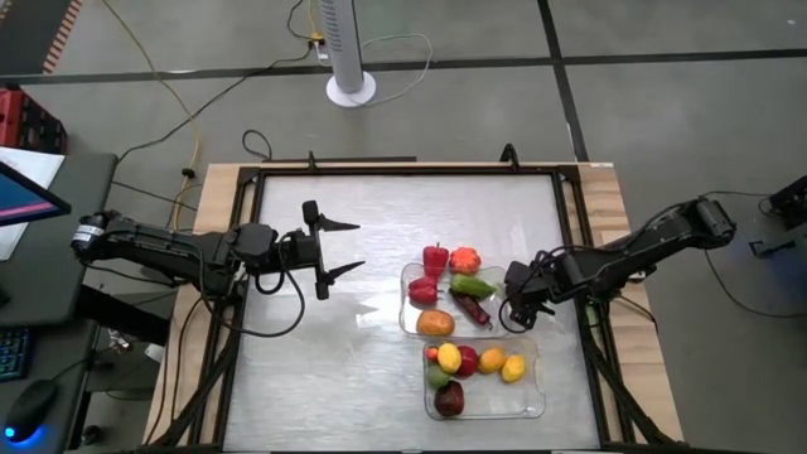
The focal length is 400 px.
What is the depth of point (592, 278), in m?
0.724
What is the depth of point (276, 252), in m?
0.723
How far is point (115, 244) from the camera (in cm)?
69.2
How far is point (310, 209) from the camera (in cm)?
73.8
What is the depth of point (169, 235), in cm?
71.0
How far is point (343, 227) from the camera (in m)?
0.763
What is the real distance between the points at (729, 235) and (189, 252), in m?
0.945
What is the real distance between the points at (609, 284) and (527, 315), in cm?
18.9
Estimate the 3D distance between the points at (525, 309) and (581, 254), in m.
0.205
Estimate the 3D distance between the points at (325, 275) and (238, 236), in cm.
16.8
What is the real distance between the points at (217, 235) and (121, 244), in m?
0.155
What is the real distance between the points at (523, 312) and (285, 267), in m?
0.517
